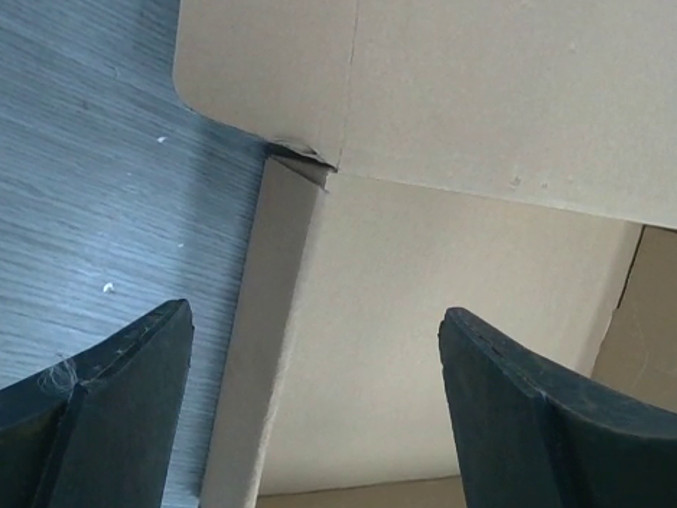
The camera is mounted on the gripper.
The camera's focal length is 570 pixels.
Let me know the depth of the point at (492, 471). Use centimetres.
10.5cm
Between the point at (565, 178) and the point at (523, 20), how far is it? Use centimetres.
6.6cm
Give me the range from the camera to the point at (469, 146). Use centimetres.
21.4cm
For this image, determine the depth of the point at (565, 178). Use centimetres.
23.9cm
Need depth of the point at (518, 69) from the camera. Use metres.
0.221m
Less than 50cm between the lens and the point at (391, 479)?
Yes
